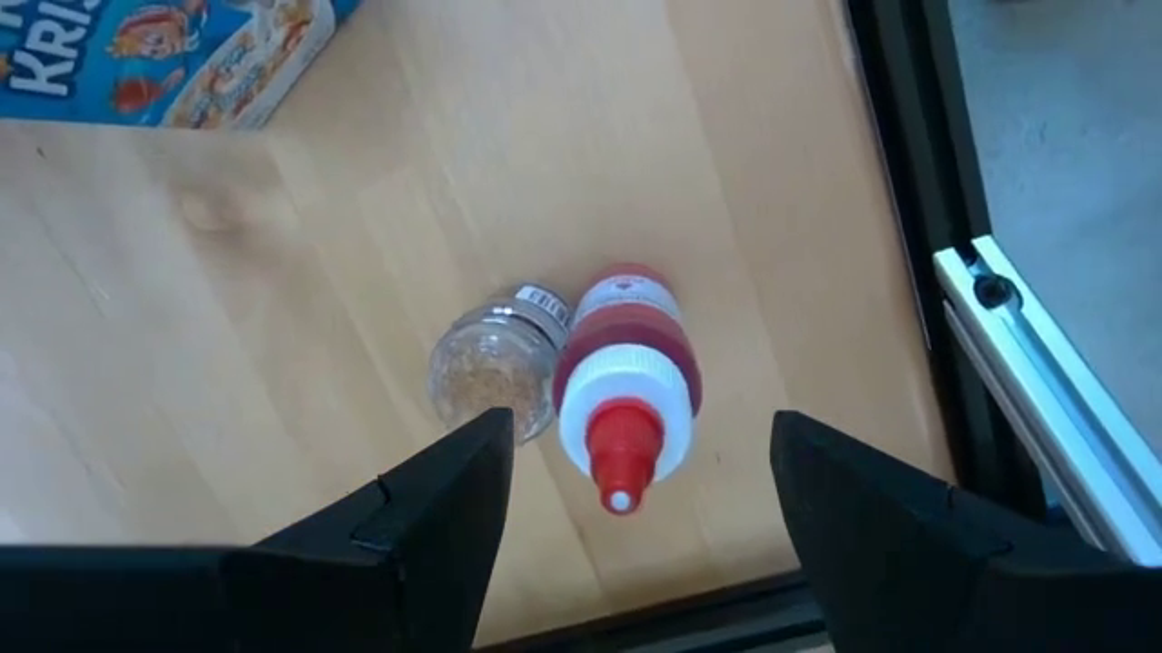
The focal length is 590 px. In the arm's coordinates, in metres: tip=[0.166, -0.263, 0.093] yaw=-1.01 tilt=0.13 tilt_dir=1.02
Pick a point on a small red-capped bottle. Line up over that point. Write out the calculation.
Small red-capped bottle: at (627, 380)
Spot straight below the gripper: (640, 434)
Offset right in the picture ≈ -0.003 m
Offset up in the picture ≈ 0.008 m
Picture right, in the arm's axes = (cos(yaw), sin(yaw)) = (cos(-1.01), sin(-1.01)) = (0.532, -0.847)
Picture up, in the arm's axes = (-sin(yaw), cos(yaw)) = (0.847, 0.532)
Move = offset right × picture right + offset up × picture up = -0.003 × (0.532, -0.847) + 0.008 × (0.847, 0.532) = (0.005, 0.007) m
New position = tip + move = (0.166, -0.263) + (0.005, 0.007) = (0.171, -0.256) m
Distance to move = √(0.005² + 0.007²) = 0.009 m
Lined up before moving (within 0.02 m)? 0.009 < 0.02, so yes
